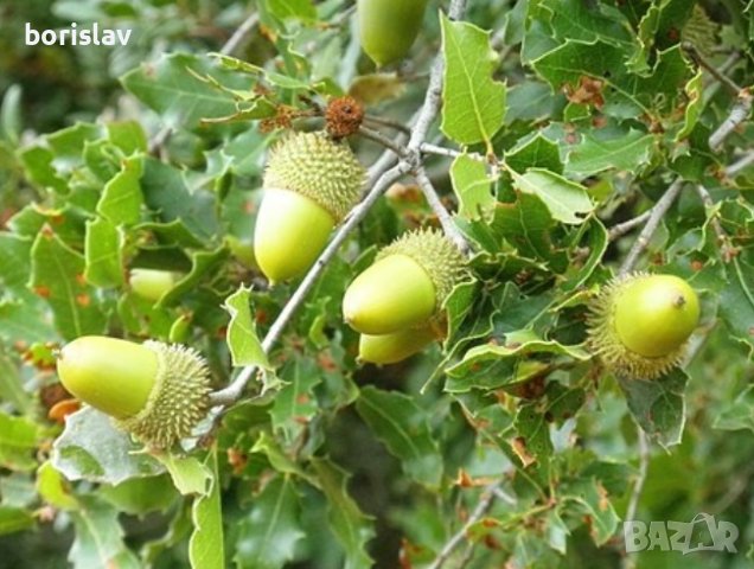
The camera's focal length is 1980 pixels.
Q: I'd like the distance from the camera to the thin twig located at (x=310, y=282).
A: Roughly 40.9 centimeters
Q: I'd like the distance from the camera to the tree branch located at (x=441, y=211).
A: Roughly 40.6 centimeters
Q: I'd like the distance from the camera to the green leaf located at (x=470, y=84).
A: Roughly 40.1 centimeters
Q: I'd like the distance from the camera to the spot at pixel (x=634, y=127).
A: Roughly 42.6 centimeters
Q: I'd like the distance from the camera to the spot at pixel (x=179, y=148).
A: Roughly 60.6 centimeters
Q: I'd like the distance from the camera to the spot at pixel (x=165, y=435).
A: Roughly 40.5 centimeters
